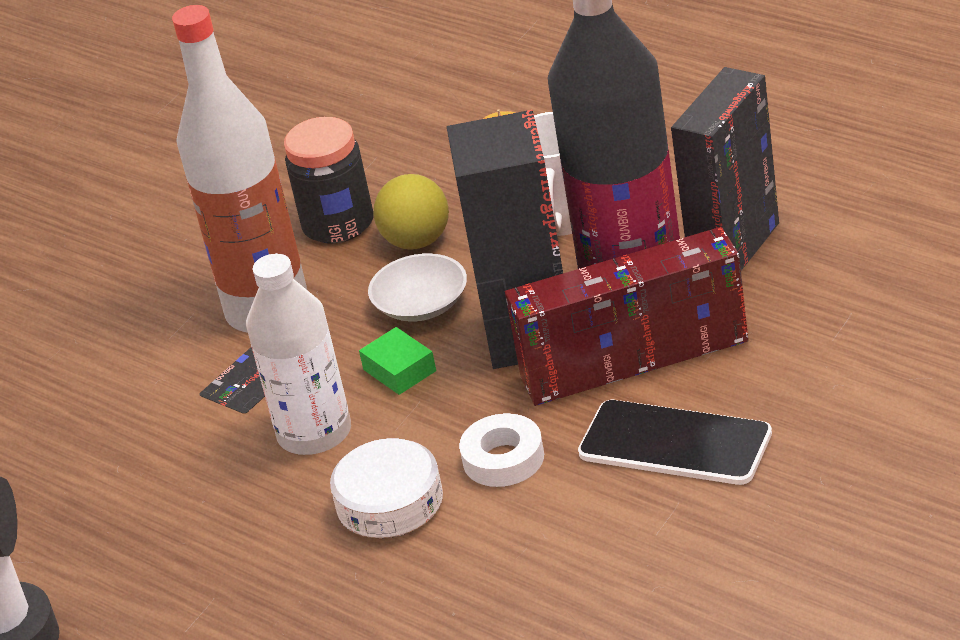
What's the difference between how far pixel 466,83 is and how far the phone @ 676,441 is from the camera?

Close to 46 cm.

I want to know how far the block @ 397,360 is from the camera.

That's 207 cm.

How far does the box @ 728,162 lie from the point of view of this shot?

I'd say 206 cm.

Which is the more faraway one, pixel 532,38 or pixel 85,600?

Farther: pixel 532,38

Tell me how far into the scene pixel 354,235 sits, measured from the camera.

224 cm, roughly.

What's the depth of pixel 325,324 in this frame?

It's about 198 cm away.

